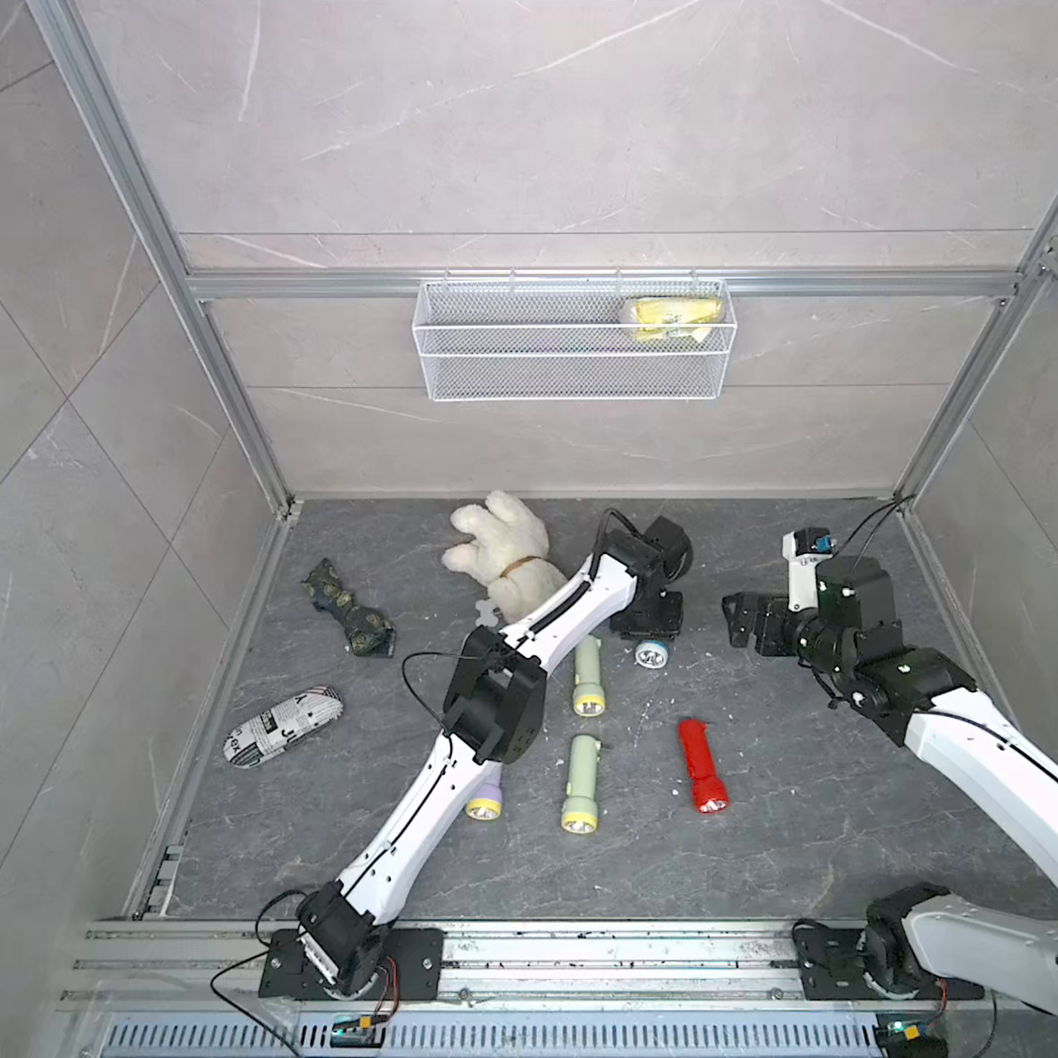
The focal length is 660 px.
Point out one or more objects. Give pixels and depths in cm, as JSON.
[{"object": "red flashlight", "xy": [709, 790], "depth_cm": 85.0}]
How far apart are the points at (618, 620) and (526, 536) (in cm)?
20.5
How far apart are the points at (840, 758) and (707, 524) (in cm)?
45.8
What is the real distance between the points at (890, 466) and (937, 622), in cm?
32.4
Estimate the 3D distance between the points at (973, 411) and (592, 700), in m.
0.797
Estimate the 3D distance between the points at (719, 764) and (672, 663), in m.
0.167
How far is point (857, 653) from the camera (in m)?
0.610
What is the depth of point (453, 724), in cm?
68.9
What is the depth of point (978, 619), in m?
1.106
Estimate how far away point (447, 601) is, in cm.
108.3
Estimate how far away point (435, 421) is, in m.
1.145
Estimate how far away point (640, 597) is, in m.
0.801
